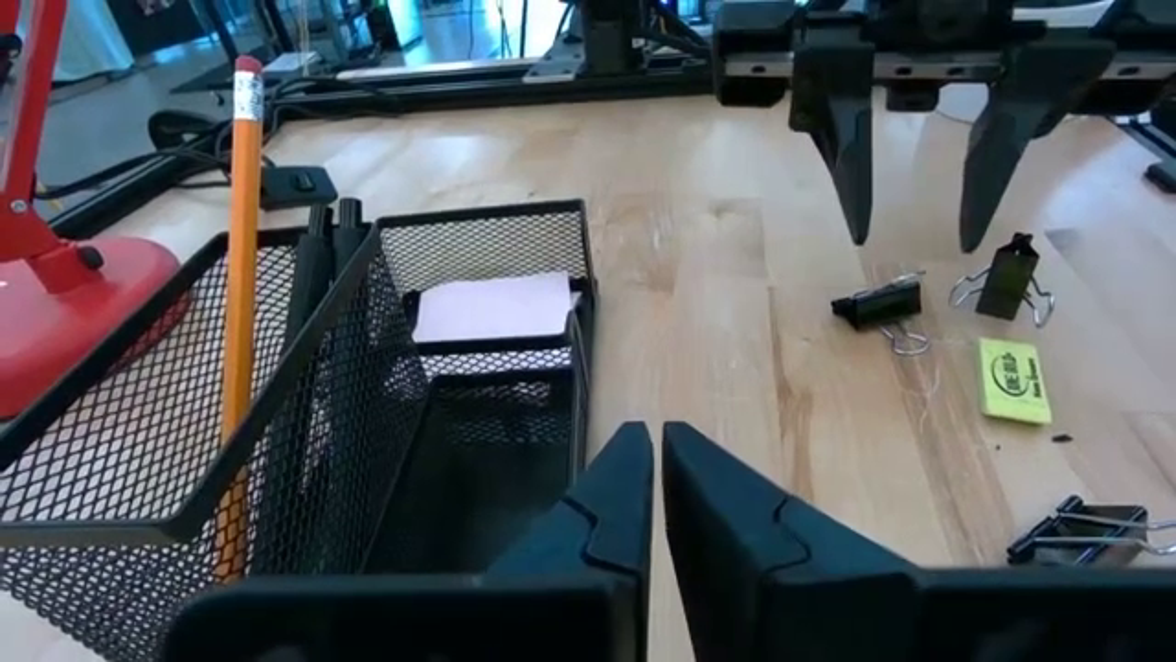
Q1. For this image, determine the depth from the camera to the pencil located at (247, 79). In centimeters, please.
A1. 16.6

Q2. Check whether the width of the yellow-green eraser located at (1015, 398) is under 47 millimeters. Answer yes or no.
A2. Yes.

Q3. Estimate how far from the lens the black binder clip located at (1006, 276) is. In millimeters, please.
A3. 248

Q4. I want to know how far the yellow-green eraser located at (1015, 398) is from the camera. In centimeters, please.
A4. 21.8

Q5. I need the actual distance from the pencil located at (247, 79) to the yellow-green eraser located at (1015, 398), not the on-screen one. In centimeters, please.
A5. 27.6

